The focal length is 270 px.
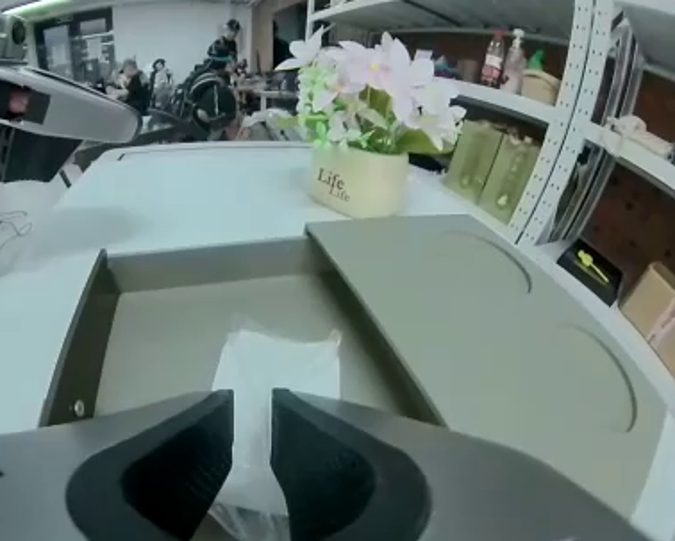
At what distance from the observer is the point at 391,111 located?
250mm

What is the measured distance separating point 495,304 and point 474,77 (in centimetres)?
120.1

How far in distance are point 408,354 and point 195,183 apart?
1.129 feet

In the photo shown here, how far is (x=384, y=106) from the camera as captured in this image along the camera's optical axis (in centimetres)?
24.7

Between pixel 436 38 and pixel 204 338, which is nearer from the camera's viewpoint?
pixel 204 338

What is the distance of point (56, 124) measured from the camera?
3.51 inches

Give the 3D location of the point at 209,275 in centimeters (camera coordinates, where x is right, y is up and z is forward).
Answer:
(-9.1, -0.4, 17.9)

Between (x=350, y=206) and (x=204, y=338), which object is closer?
(x=204, y=338)

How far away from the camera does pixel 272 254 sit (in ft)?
0.629

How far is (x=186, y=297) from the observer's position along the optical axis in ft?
0.550

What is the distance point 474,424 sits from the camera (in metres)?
0.098

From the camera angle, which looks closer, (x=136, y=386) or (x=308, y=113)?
(x=136, y=386)

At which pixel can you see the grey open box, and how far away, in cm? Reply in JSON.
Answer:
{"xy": [159, 338], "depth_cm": 13.7}

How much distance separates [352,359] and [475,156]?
1.109 m

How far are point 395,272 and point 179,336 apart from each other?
0.136 meters

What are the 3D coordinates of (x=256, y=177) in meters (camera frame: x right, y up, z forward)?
(-0.116, 0.140, 0.378)

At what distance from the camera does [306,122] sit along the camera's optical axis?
0.825 ft

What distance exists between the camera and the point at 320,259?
20.7 cm
